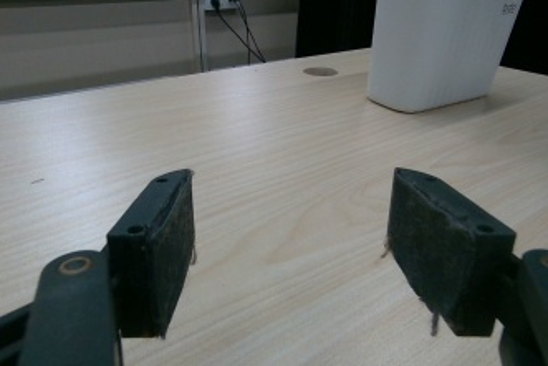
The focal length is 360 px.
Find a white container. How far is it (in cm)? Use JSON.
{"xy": [444, 24], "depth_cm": 32.3}
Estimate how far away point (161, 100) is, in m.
0.389
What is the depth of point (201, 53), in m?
1.636
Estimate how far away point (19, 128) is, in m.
0.320
